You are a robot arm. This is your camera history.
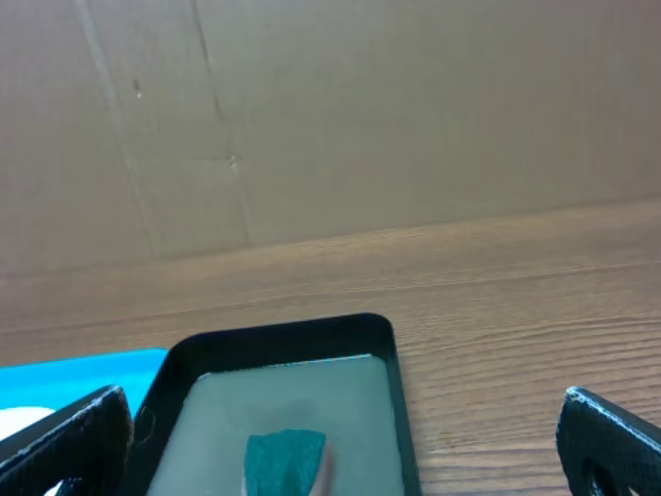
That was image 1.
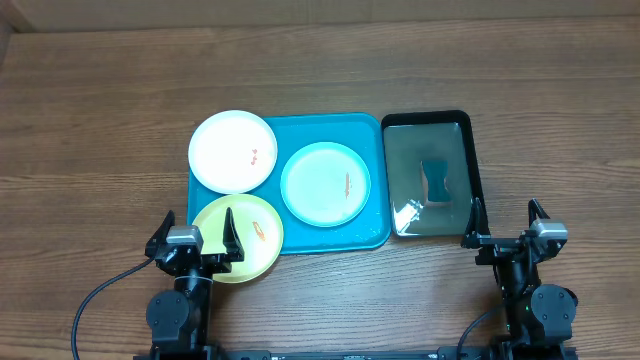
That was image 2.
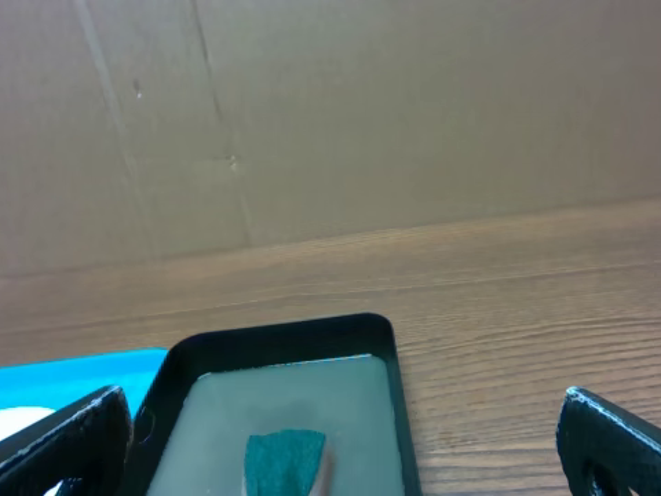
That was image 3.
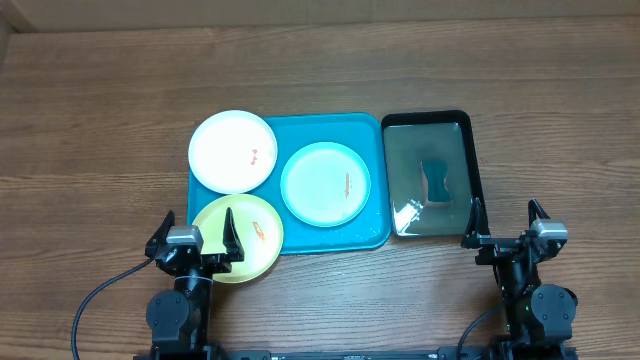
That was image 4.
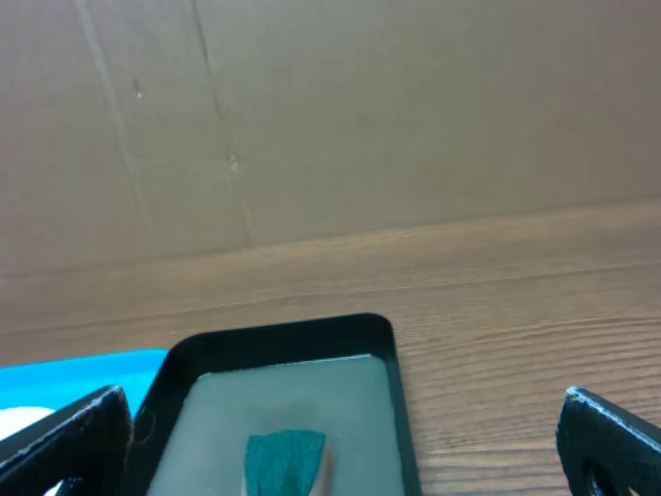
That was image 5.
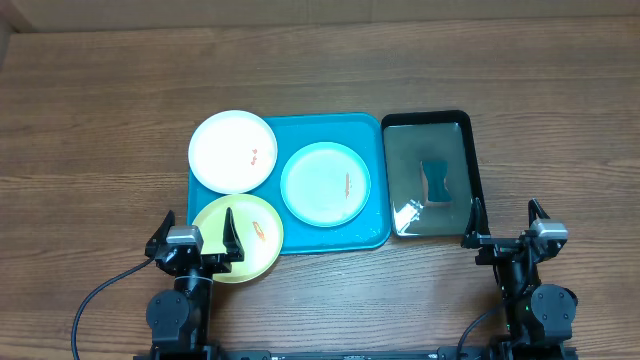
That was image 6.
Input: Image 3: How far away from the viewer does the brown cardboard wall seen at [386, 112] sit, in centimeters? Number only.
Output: 57.3
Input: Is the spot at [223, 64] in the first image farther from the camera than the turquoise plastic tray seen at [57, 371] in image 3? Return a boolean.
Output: true
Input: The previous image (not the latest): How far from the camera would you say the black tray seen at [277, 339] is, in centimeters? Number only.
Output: 38.4
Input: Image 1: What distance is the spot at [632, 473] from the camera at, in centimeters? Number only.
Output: 7.0
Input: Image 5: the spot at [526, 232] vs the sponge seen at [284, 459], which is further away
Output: spot at [526, 232]
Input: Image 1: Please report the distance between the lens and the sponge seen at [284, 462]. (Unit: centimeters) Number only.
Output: 26.6
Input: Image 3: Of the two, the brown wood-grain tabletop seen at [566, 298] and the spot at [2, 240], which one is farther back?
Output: spot at [2, 240]
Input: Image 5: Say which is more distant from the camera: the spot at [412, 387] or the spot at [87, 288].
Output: spot at [87, 288]
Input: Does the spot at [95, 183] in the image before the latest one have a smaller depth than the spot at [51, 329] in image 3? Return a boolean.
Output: false
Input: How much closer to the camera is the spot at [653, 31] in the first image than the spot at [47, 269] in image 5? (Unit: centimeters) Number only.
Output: 17.2
